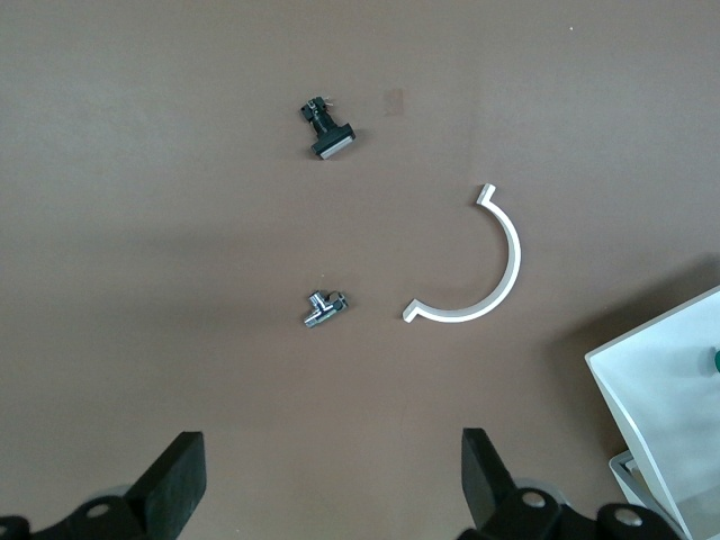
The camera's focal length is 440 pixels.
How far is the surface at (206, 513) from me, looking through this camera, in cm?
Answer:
It's about 63.2 cm away.
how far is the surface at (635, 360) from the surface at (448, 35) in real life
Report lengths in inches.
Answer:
Close to 17.5 in.
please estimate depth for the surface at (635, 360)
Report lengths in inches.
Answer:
Its depth is about 20.7 in.
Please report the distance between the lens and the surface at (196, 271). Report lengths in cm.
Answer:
I'd say 55.0 cm.
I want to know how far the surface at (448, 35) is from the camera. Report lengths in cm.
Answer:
Close to 48.7 cm.
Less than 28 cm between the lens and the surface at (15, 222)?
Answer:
No.
